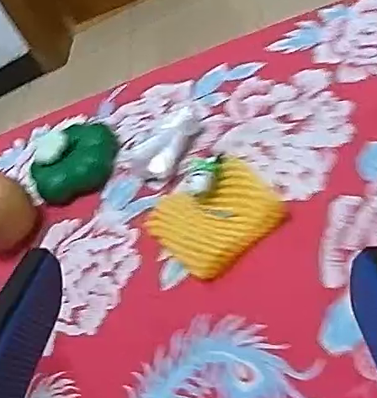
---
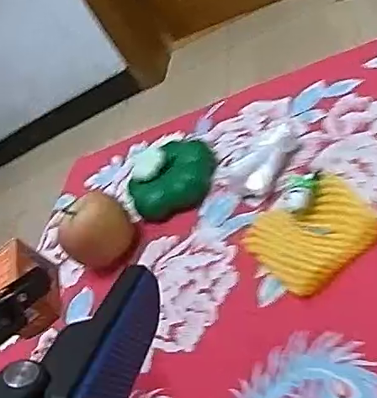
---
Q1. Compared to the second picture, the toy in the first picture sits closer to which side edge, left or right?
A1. Left

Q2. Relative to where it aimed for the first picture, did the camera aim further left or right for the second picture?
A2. Left

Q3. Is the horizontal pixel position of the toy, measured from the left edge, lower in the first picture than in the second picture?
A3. Yes

